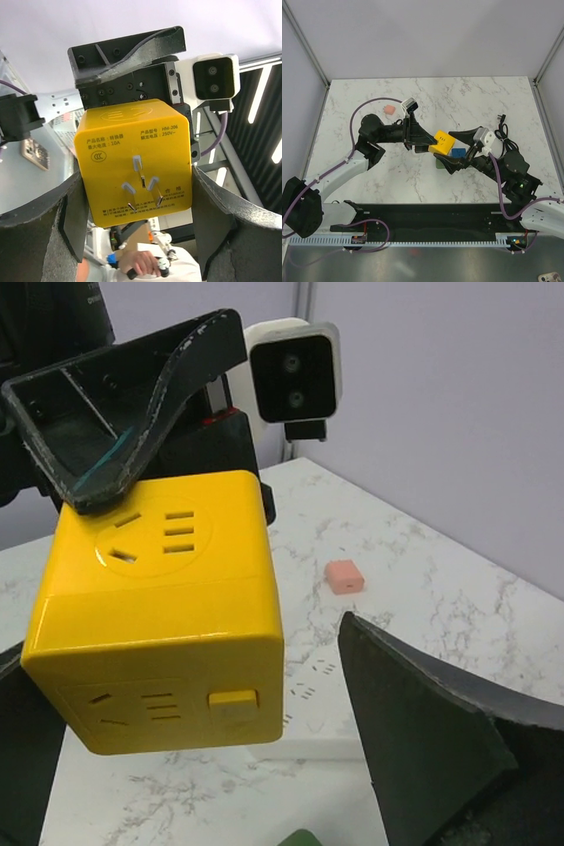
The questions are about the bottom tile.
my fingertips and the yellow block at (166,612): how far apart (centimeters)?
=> Roughly 4.9 cm.
